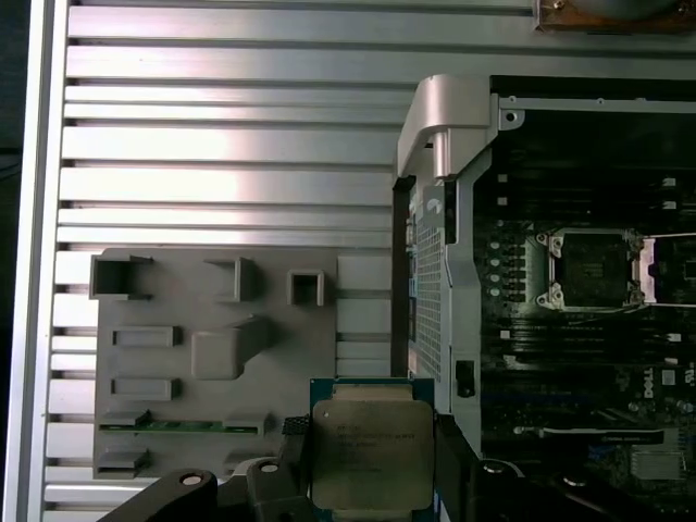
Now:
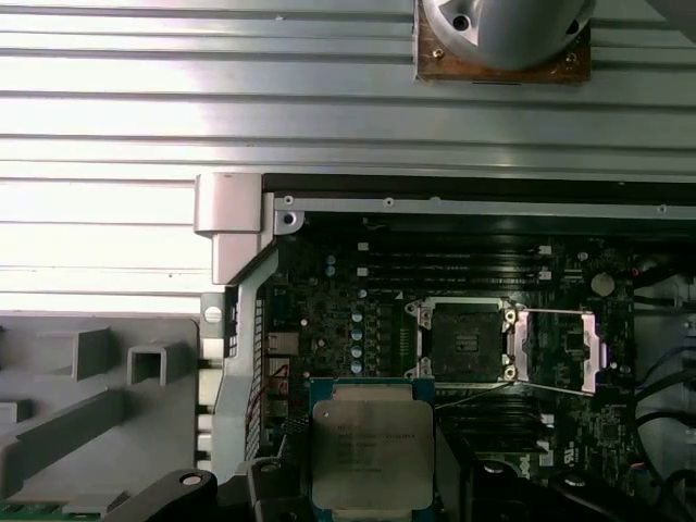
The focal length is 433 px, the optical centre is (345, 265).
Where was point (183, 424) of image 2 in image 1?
[323, 350]
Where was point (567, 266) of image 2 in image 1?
[684, 201]
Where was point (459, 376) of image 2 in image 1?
[587, 301]
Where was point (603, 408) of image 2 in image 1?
out of view
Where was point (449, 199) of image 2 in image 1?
[654, 100]
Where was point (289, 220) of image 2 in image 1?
[511, 117]
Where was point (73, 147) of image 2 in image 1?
[215, 91]
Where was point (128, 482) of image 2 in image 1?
[273, 403]
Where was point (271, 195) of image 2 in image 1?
[495, 95]
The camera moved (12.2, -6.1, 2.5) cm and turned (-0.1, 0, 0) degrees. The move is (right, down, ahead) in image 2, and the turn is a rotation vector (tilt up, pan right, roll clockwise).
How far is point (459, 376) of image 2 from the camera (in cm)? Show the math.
In image 1: (587, 301)
Lens distortion: small
Without the rotation = (587, 301) rotated by (0.1, 0, 0) degrees = (587, 300)
Parallax in x = 587 − 459 = 128 px
Pixels from centre = 587 − 345 = 242 px
Depth = (focal length × move right − pixels from centre × move ahead) ÷ parallax = (433 × 12.2 − 242 × 2.5) ÷ 128 = (5282.6 − 605) ÷ 128 = 4677.6 ÷ 128 = 36.5 cm
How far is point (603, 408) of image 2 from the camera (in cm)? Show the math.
In image 1: out of view, so can't triangulate
Depth by eye ≈ 35.8 cm
